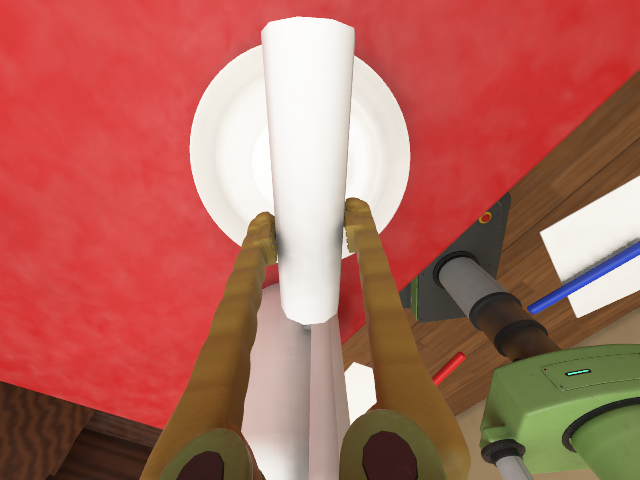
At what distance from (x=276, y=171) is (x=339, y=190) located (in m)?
0.035

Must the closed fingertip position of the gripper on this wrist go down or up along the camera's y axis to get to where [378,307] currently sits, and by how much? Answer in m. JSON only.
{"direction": "down", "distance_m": 0.035}

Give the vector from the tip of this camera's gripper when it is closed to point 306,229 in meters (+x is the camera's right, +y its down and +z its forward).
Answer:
(-0.001, 0.007, -0.040)

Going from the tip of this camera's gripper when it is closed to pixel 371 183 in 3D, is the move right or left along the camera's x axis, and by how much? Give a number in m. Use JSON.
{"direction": "right", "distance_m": 0.078}

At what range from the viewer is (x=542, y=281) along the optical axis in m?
1.387

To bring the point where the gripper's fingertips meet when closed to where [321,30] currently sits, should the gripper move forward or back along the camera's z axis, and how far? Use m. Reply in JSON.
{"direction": "back", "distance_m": 0.077}

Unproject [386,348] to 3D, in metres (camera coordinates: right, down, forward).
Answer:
(0.018, 0.029, 0.065)

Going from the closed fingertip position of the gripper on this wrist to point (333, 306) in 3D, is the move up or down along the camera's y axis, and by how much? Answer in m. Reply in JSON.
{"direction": "down", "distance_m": 0.059}

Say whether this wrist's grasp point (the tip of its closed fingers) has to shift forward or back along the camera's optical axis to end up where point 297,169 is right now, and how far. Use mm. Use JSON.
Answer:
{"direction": "back", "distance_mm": 54}

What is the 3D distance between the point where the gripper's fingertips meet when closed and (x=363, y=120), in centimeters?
19.2

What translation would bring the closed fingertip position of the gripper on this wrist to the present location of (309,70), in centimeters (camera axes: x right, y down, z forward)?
(0.2, -5.8, -7.2)

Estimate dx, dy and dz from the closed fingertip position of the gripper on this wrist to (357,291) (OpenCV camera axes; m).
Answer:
(0.074, 0.105, 0.262)

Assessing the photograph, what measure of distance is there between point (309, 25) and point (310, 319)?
15.3 centimetres

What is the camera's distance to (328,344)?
250 millimetres

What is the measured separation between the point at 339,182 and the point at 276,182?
1.35 inches

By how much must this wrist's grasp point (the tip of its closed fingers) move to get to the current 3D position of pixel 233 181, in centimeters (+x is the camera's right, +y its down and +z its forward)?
(-11.0, -6.7, 15.4)

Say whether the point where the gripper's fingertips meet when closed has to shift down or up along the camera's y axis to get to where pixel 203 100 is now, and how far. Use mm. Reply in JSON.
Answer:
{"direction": "up", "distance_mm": 134}

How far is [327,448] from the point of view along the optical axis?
169mm

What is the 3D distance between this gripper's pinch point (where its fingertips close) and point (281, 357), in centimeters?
19.2

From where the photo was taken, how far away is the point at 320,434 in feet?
0.580
